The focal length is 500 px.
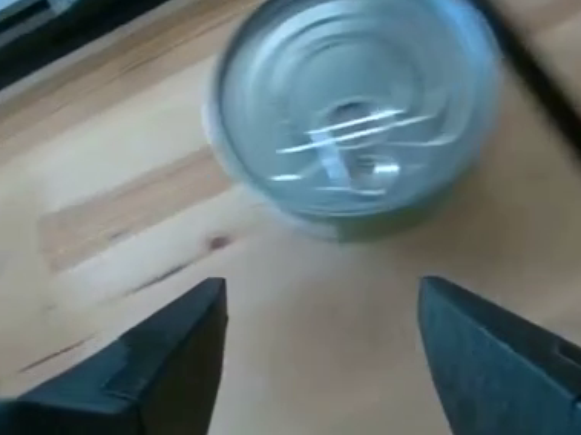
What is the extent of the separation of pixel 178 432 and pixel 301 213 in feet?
0.27

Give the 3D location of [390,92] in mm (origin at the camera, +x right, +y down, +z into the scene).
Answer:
(30, -38, 151)

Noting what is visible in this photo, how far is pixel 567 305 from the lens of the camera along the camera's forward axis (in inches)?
6.10

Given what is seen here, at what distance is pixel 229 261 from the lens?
17.9cm

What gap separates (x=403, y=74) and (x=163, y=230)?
10.2 cm

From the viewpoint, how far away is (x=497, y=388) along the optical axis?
0.249ft

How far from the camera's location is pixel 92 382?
0.06m

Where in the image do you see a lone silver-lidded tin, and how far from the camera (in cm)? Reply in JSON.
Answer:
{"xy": [356, 106], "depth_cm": 15.2}

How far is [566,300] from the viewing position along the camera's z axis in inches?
6.11

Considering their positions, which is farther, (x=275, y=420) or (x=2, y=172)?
(x=2, y=172)

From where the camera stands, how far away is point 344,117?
151 mm

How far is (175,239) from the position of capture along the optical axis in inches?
7.30

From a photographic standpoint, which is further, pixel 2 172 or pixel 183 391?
pixel 2 172

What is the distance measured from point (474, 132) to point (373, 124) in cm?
2.9

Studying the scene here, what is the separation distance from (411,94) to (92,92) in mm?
138

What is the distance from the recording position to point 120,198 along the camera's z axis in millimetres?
195

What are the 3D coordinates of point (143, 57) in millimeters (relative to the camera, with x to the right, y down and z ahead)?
(-64, -69, 213)

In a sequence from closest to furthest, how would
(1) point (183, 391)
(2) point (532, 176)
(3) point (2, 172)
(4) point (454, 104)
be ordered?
(1) point (183, 391) < (4) point (454, 104) < (2) point (532, 176) < (3) point (2, 172)
